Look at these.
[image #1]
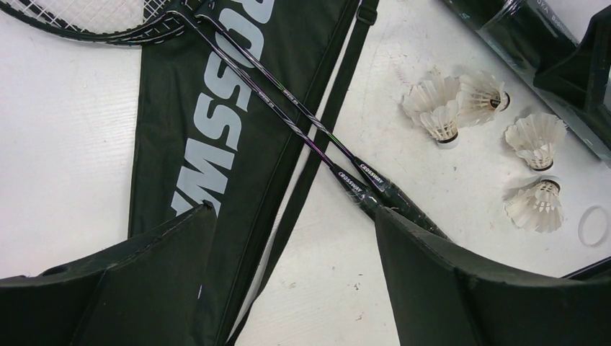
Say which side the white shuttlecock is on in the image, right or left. Right.
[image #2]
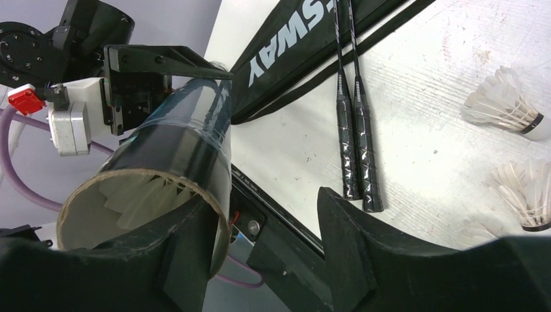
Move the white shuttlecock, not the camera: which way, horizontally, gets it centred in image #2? Left.
